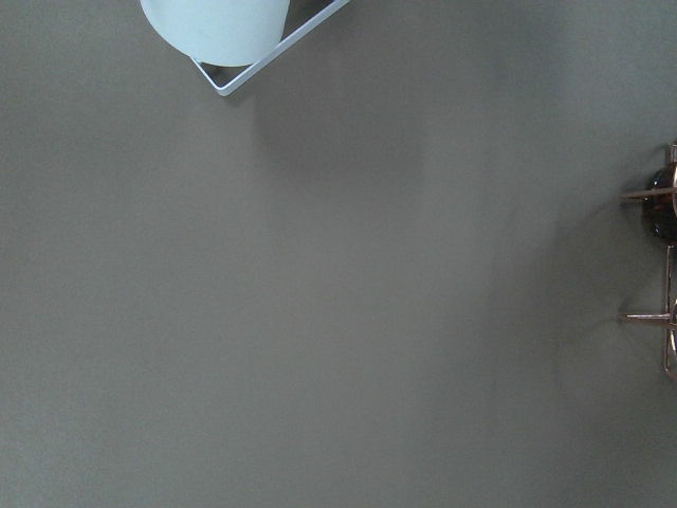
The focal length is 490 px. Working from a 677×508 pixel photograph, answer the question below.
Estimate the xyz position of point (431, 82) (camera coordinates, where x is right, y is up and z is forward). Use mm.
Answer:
(65, 124, 348)

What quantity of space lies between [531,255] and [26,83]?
14.47 inches

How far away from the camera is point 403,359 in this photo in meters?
0.35

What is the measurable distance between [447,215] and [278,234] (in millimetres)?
121

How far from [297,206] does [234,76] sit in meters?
0.10

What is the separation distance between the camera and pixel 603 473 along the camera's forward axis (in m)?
0.36

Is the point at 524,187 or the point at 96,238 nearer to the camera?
the point at 96,238

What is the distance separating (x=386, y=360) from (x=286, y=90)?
0.20 meters

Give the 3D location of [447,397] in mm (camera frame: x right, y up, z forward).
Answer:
(78, -101, 354)

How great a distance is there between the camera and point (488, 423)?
356 mm

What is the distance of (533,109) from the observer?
355 mm

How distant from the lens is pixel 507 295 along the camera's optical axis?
0.36 metres

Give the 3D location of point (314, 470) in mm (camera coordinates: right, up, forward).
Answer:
(-17, -151, 347)

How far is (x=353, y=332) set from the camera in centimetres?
34.7

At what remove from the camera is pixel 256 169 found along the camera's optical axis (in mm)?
340

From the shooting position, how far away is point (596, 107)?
1.175 ft

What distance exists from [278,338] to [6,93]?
245 millimetres

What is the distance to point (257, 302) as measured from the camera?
342 millimetres

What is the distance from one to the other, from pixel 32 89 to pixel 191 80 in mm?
106

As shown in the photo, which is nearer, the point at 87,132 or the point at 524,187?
the point at 87,132

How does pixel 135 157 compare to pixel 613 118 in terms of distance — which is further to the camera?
pixel 613 118
